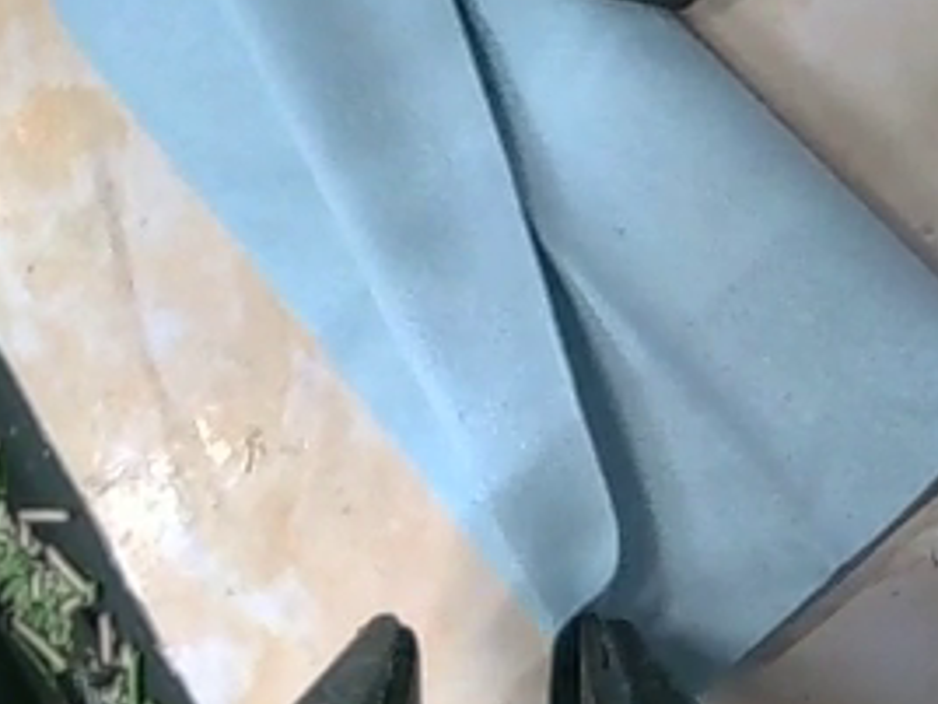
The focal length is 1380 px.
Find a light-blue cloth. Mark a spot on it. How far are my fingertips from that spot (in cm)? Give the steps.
Where the fingertips would meet: at (504, 646), depth ≈ 14.9 cm
Light-blue cloth: at (652, 352), depth ≈ 14.8 cm
Ahead = object depth - fingertip depth = 14.8 - 14.9 = -0.1 cm
Right of the fingertips ≈ 1.6 cm
Down from the fingertips ≈ -3.2 cm
Distance = √(ahead² + right² + down²) = √((-0.1)² + 1.6² + (-3.2)²) = 3.6 cm
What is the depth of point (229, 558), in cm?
18.3
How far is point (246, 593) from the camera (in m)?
0.182
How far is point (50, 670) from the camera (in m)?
0.224
